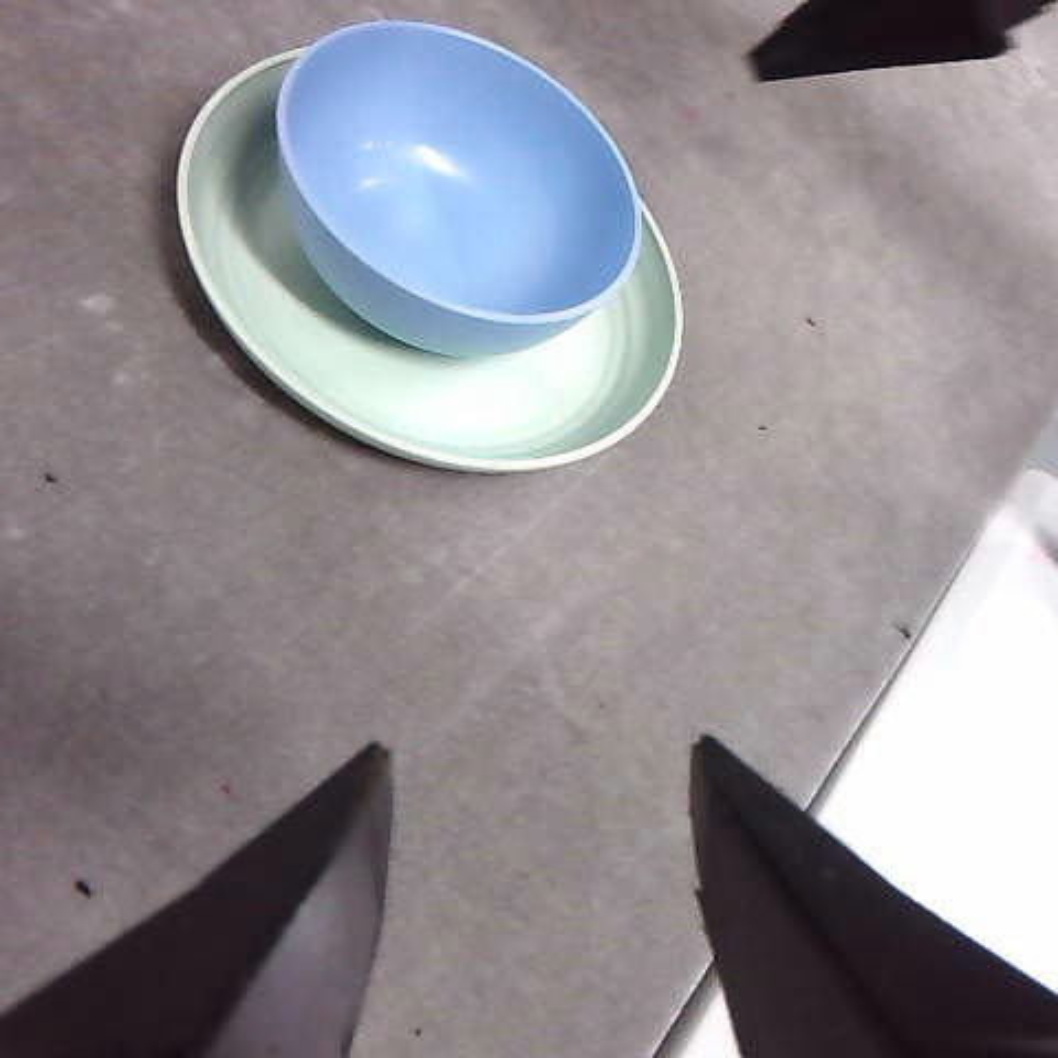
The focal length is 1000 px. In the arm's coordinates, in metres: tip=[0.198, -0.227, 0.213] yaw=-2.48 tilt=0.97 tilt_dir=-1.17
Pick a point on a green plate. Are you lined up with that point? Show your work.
Green plate: pixel (545, 406)
Spot straight below the gripper: (308, 995)
Error right in the image ~ 0.067 m
Error up in the image ~ 0.216 m
Image right, in the arm's axes = (cos(yaw), sin(yaw)) = (cos(-2.48), sin(-2.48)) = (-0.789, -0.614)
Image up, in the arm's axes = (-sin(yaw), cos(yaw)) = (0.614, -0.789)
Move = error right * image right + error up * image up = 0.067 * (-0.789, -0.614) + 0.216 * (0.614, -0.789) = (0.080, -0.212) m
Goal = tip + move = (0.198, -0.227) + (0.080, -0.212) = (0.278, -0.439) m
Distance to move = sqrt(0.080**2 + (-0.212)**2) = 0.227 m
Lined up (within 0.02 m)? 0.227 >= 0.02, so no
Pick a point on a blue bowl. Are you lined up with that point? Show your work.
Blue bowl: pixel (463, 197)
Spot straight below the gripper: (308, 995)
Error right in the image ~ 0.025 m
Error up in the image ~ 0.307 m
Image right, in the arm's axes = (cos(yaw), sin(yaw)) = (cos(-2.48), sin(-2.48)) = (-0.789, -0.614)
Image up, in the arm's axes = (-sin(yaw), cos(yaw)) = (0.614, -0.789)
Move = error right * image right + error up * image up = 0.025 * (-0.789, -0.614) + 0.307 * (0.614, -0.789) = (0.169, -0.258) m
Goal = tip + move = (0.198, -0.227) + (0.169, -0.258) = (0.367, -0.485) m
Distance to move = sqrt(0.169**2 + (-0.258)**2) = 0.308 m
Lined up (within 0.02 m)? 0.308 >= 0.02, so no
